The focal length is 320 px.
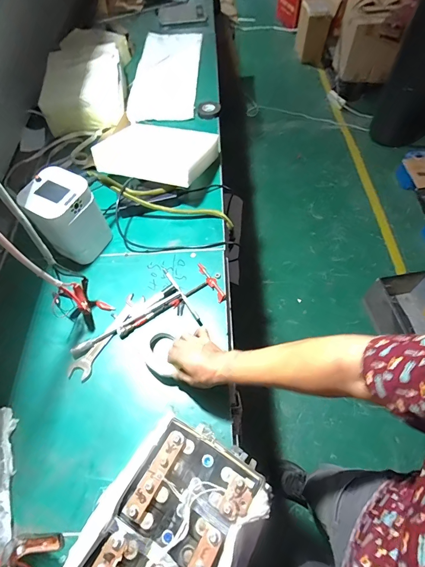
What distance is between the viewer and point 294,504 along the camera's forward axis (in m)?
1.165

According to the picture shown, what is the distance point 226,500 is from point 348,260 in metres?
1.571

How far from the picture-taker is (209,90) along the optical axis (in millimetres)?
1158

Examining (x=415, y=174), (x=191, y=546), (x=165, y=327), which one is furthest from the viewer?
(x=415, y=174)

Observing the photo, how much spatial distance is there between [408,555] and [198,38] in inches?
63.04

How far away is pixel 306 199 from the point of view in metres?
2.013

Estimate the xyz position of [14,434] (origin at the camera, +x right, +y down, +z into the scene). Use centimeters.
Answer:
(-39.8, 30.4, 65.5)

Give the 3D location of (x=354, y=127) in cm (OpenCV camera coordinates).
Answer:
(97.2, -106.6, 222.6)

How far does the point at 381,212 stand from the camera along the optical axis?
1.931 meters

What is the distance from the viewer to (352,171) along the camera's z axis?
208.1 centimetres

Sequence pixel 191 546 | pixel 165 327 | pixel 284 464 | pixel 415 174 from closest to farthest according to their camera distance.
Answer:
pixel 191 546 < pixel 165 327 < pixel 284 464 < pixel 415 174

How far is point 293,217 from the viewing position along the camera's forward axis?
193.5 cm

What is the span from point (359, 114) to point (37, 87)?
6.685 feet

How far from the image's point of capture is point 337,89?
2362mm

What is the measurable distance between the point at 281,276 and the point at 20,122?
130.3 centimetres

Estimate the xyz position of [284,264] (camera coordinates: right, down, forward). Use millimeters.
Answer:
(390, -101, 1752)

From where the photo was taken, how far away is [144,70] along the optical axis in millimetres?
1340

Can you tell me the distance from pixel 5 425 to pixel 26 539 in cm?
21.0

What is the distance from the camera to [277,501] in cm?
116.5

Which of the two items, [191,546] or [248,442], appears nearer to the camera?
[191,546]

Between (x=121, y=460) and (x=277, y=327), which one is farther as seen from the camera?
(x=277, y=327)

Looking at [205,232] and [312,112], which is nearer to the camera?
[205,232]

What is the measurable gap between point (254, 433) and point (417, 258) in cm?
133.5
